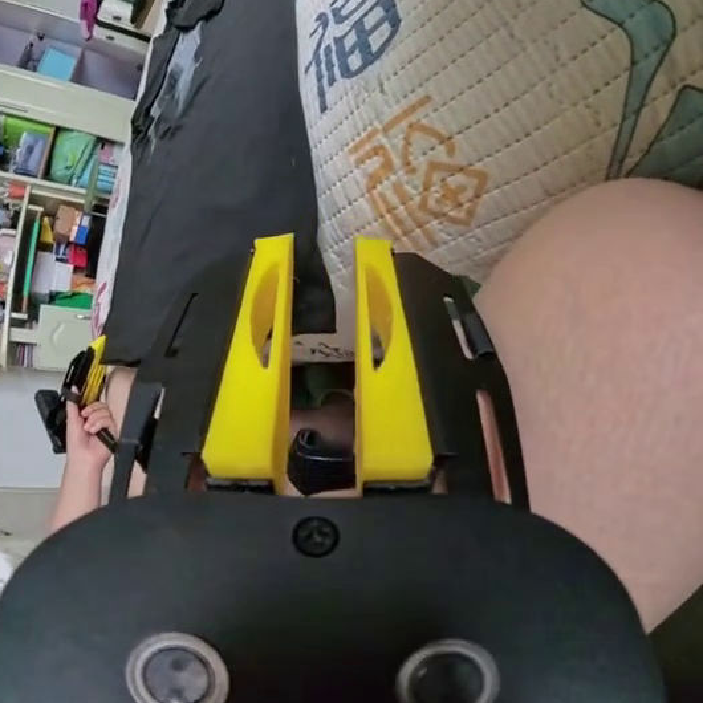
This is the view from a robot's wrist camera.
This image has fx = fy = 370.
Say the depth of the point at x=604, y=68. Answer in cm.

It's roughly 10.2 centimetres from the lens.

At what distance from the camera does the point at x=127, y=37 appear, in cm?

The camera is 172.0 centimetres from the point at x=127, y=37.

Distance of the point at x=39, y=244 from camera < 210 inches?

yes

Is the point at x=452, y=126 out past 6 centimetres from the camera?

yes

